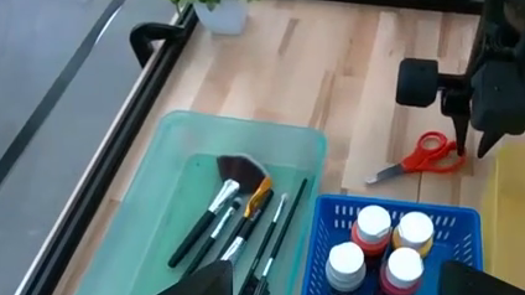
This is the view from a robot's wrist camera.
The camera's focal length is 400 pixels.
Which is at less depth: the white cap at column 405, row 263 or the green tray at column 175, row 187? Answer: the white cap
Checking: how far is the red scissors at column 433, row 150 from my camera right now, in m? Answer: 0.466m
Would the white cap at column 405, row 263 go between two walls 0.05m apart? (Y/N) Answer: Y
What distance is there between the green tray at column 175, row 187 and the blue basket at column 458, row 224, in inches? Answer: 12.5in
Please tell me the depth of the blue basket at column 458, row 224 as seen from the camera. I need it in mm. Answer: 388mm
